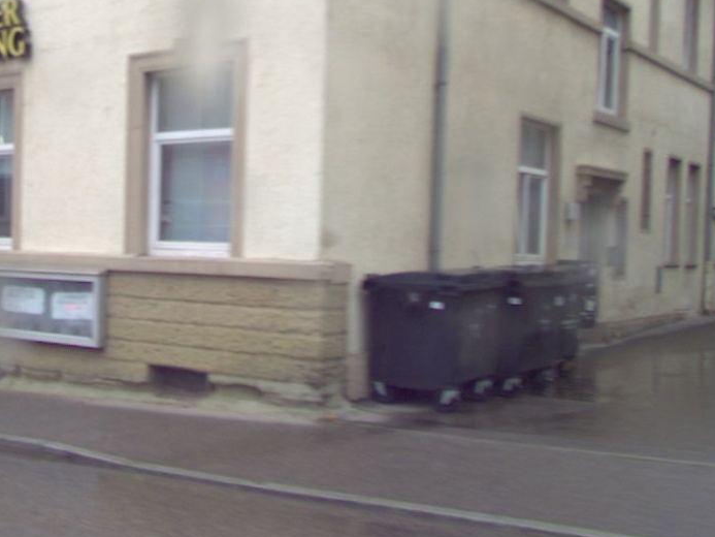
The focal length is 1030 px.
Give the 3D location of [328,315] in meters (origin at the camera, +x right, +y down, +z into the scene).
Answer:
(-0.28, 0.42, 9.85)

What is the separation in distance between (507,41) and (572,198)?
9.99ft

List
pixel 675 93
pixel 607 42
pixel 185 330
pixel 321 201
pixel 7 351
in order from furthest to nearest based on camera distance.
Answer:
pixel 675 93 > pixel 607 42 > pixel 7 351 > pixel 185 330 > pixel 321 201

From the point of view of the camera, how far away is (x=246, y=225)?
10.2 metres

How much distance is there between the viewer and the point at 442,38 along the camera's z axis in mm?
11763

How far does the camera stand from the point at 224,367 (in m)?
10.3

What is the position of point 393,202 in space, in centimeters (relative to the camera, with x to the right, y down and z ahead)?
(34, -66, 1108)

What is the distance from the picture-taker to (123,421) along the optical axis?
31.1 feet

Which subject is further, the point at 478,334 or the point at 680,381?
the point at 680,381

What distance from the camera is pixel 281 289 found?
10014 mm

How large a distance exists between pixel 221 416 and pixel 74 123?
151 inches

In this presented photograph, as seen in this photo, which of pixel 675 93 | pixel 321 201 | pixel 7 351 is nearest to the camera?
pixel 321 201

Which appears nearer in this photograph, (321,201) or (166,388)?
(321,201)

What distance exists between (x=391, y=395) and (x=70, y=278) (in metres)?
3.77

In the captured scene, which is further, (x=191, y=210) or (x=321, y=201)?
(x=191, y=210)

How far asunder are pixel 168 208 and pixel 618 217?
893 cm

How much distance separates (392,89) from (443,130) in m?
1.06

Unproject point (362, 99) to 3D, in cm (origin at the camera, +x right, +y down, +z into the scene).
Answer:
(3, -160, 1041)

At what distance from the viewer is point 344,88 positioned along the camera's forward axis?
1007 centimetres

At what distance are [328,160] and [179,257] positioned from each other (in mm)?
1864

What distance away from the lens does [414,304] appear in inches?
400

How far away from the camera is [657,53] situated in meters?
19.1

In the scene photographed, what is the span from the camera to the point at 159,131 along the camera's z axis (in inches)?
432
